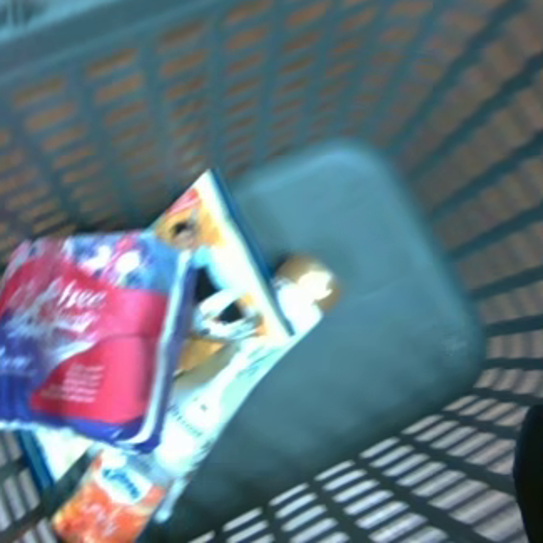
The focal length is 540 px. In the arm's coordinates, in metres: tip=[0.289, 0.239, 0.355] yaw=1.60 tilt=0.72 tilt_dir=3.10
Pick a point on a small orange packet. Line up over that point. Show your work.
Small orange packet: at (106, 512)
Going straight down, the gripper lands at: (190, 402)
Error right in the picture ≈ -0.054 m
Error up in the picture ≈ -0.071 m
Picture right, in the arm's axes = (cos(yaw), sin(yaw)) = (cos(1.60), sin(1.60)) = (-0.029, 1.000)
Picture up, in the arm's axes = (-sin(yaw), cos(yaw)) = (-1.000, -0.029)
Move = error right × picture right + error up × picture up = -0.054 × (-0.029, 1.000) + (-0.071) × (-1.000, -0.029) = (0.073, -0.052) m
New position = tip + move = (0.289, 0.239) + (0.073, -0.052) = (0.362, 0.187) m
Length of the move = √(0.073² + (-0.052)²) = 0.090 m
Lined up before moving (within 0.02 m)? 0.090 ≥ 0.02, so no
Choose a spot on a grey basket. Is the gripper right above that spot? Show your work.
Grey basket: at (20, 119)
Going straight down, the gripper lands at: (190, 402)
Error right in the picture ≈ -0.088 m
Error up in the picture ≈ 0.135 m
Picture right, in the arm's axes = (cos(yaw), sin(yaw)) = (cos(1.60), sin(1.60)) = (-0.029, 1.000)
Picture up, in the arm's axes = (-sin(yaw), cos(yaw)) = (-1.000, -0.029)
Move = error right × picture right + error up × picture up = -0.088 × (-0.029, 1.000) + 0.135 × (-1.000, -0.029) = (-0.132, -0.092) m
New position = tip + move = (0.289, 0.239) + (-0.132, -0.092) = (0.157, 0.147) m
Length of the move = √((-0.132)² + (-0.092)²) = 0.161 m
Lined up (within 0.02 m)? 0.161 ≥ 0.02, so no
